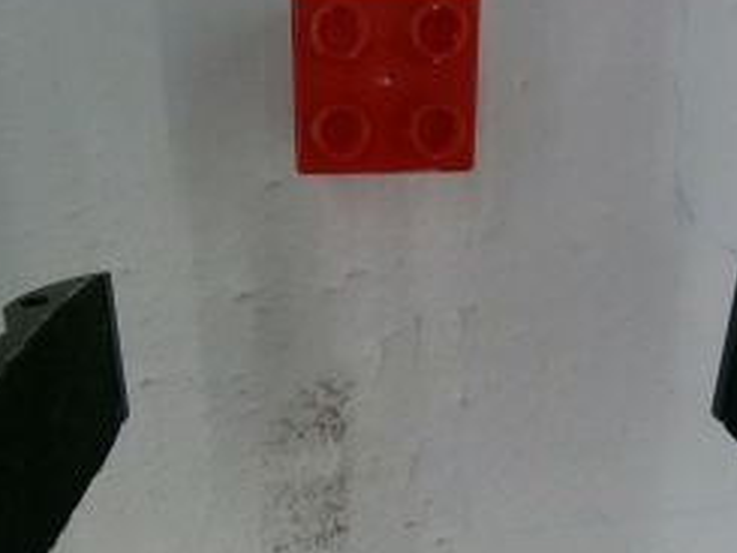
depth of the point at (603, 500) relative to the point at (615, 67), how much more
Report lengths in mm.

33 millimeters

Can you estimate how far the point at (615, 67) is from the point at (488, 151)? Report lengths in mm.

34 millimeters

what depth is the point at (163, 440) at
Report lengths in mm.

163 millimeters

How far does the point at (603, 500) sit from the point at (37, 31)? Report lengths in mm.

182 millimeters

